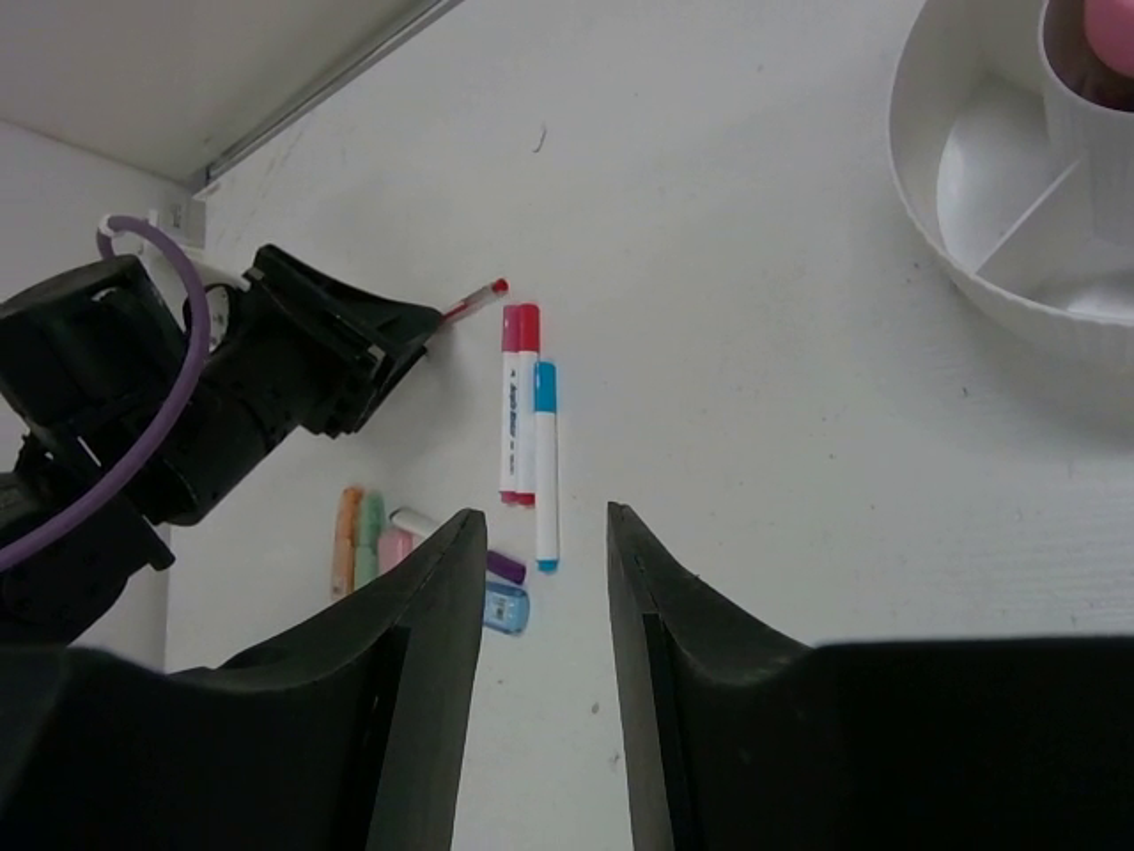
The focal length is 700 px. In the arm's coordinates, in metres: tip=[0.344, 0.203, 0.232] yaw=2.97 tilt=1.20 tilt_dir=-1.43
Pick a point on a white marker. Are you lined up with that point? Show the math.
White marker: pixel (544, 371)
Spot straight below the gripper: (852, 551)
Offset right in the picture ≈ -0.164 m
Offset up in the picture ≈ 0.111 m
Picture right, in the arm's axes = (cos(yaw), sin(yaw)) = (cos(2.97), sin(2.97)) = (-0.985, 0.171)
Picture up, in the arm's axes = (-sin(yaw), cos(yaw)) = (-0.171, -0.985)
Move = offset right · picture right + offset up · picture up = -0.164 · (-0.985, 0.171) + 0.111 · (-0.171, -0.985) = (0.143, -0.137) m
New position = tip + move = (0.344, 0.203) + (0.143, -0.137) = (0.487, 0.066) m
Distance to move = √(0.143² + (-0.137)²) = 0.198 m
Lined up (within 0.02 m)? 0.198 ≥ 0.02, so no
